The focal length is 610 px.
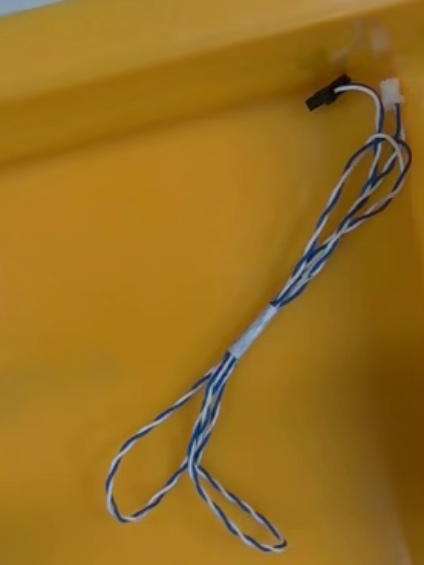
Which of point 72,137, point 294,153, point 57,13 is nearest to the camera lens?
point 57,13

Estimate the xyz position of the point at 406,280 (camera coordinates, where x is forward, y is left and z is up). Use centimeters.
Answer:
(20.0, -6.3, 0.0)

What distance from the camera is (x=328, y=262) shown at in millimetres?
195

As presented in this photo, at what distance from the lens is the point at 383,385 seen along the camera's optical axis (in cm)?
20.3

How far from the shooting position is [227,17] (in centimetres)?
12.6

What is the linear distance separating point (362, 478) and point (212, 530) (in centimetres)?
5.4

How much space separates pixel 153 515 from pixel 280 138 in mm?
127

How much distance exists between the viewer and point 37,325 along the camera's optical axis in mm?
183

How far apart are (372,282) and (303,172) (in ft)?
0.138

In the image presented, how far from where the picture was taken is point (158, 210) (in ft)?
0.606

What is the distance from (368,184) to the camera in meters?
0.191

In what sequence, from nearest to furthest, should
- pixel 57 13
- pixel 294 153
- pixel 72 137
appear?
pixel 57 13 → pixel 72 137 → pixel 294 153

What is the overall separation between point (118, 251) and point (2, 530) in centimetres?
9.8

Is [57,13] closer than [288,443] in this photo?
Yes

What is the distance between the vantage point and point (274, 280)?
0.192 m

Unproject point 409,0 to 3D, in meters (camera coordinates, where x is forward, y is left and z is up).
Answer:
(0.133, -0.042, 0.060)

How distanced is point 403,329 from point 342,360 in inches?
0.90

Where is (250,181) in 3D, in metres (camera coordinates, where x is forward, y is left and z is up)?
(0.188, -0.012, 0.031)

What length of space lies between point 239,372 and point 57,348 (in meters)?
0.058

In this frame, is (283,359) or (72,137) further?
(283,359)

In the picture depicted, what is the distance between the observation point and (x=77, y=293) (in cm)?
18.4

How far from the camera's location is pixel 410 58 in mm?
179
